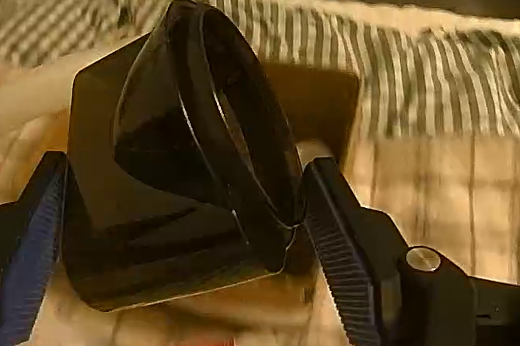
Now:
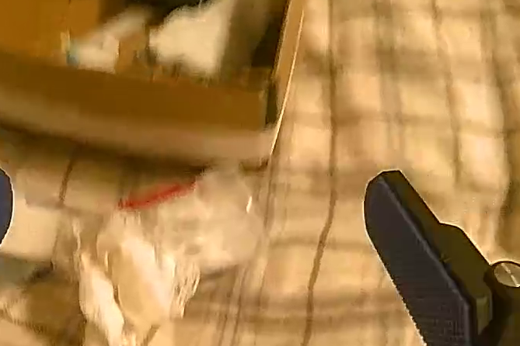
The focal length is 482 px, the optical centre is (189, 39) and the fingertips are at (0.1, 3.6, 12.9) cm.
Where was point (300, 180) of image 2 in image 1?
[326, 341]
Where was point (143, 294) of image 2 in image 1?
out of view
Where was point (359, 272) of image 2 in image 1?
out of view
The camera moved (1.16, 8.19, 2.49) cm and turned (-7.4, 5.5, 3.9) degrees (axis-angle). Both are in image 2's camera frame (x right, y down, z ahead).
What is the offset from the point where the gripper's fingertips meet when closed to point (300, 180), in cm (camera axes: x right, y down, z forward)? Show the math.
Match in image 1: (326, 341)
Lens distortion: too large to triangulate
Estimated depth ≈ 30.6 cm
Right of the camera ≈ 7.4 cm
Down from the camera ≈ 9.4 cm
From the fingertips = (right, down, depth) - fingertips = (7.4, 9.4, 30.6) - (0.1, 3.6, 12.9) = (7.3, 5.8, 17.7) cm
Between the fingers? no
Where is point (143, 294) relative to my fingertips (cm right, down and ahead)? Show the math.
Match in image 1: out of view, so can't triangulate
Estimated depth ≈ 22.7 cm
Right of the camera ≈ -2.4 cm
Down from the camera ≈ 13.4 cm
From the fingertips = (right, down, depth) - fingertips = (-2.4, 13.4, 22.7) - (0.1, 3.6, 12.9) = (-2.5, 9.8, 9.8) cm
Between the fingers? no
